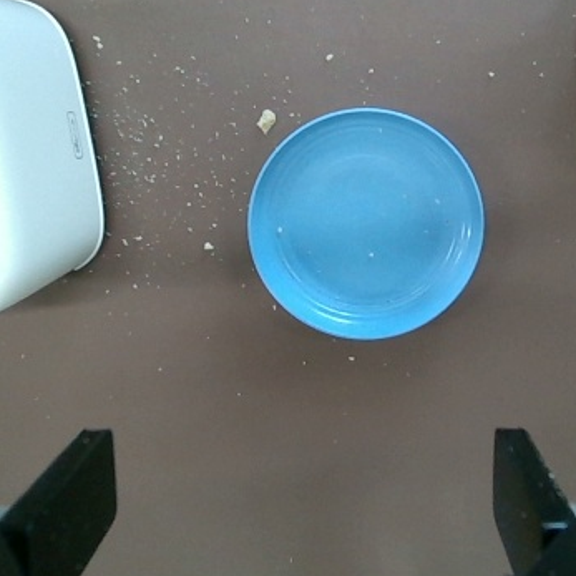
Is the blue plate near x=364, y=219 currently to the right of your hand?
yes
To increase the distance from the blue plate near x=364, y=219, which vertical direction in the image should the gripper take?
down
